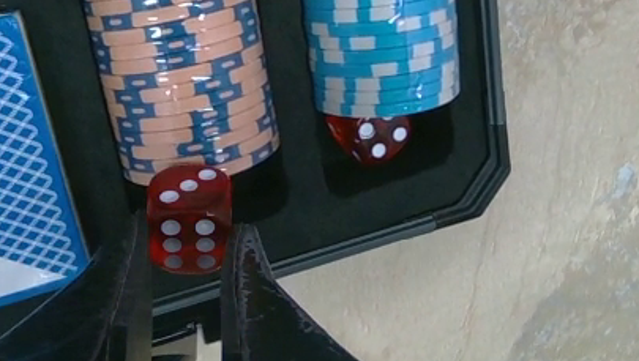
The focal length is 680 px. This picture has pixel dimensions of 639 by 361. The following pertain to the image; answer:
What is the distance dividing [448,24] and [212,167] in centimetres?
6.8

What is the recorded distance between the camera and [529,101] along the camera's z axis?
0.880ft

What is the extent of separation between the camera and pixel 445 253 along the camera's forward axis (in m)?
0.28

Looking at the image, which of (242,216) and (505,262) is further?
(505,262)

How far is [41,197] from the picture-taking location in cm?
14.8

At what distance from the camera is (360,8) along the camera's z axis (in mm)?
159

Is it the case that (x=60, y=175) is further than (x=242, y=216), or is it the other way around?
(x=242, y=216)

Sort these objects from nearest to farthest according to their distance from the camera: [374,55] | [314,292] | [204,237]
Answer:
[204,237], [374,55], [314,292]

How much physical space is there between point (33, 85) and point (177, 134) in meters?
0.03

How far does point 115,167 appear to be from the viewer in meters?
0.16

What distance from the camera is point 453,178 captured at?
0.20 metres

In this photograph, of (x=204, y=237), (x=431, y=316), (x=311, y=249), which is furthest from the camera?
(x=431, y=316)

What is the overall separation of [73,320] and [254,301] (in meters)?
0.03

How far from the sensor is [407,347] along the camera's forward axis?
28.4 centimetres

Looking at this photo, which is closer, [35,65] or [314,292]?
[35,65]

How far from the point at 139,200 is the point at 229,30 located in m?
0.05

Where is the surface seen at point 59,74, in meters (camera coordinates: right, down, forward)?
(-0.059, -0.024, 0.148)

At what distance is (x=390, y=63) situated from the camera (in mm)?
163

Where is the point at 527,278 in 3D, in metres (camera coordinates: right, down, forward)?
(0.084, 0.039, 0.296)

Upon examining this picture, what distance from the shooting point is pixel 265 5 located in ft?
0.53

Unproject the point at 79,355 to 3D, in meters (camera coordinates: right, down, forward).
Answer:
(-0.027, 0.020, 0.075)

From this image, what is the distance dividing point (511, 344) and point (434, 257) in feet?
0.20

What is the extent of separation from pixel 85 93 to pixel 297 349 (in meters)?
0.10
